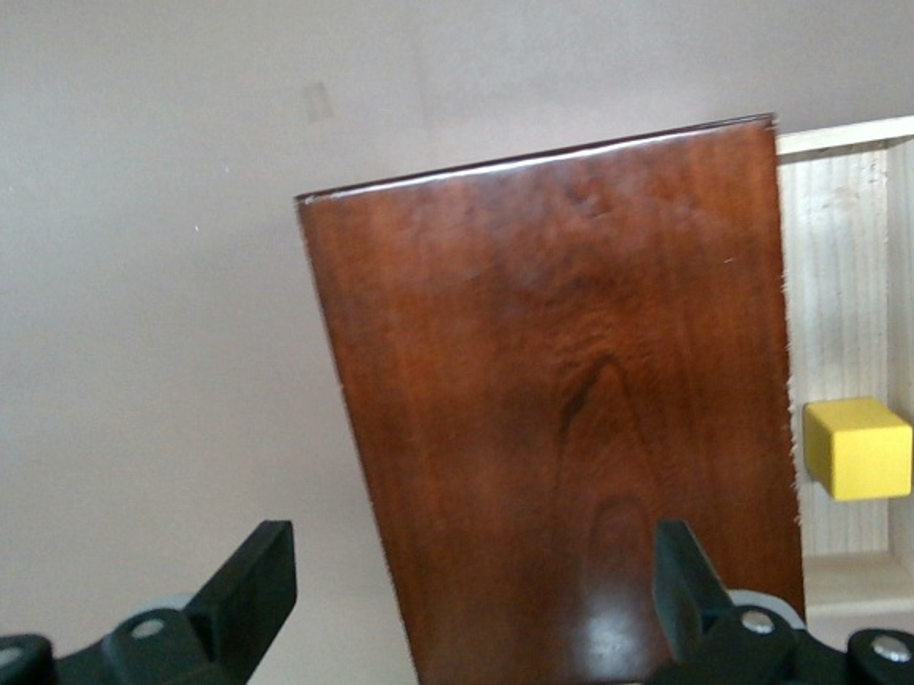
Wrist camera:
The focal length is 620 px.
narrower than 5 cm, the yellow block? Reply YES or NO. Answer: NO.
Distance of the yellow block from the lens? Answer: Roughly 41.3 cm.
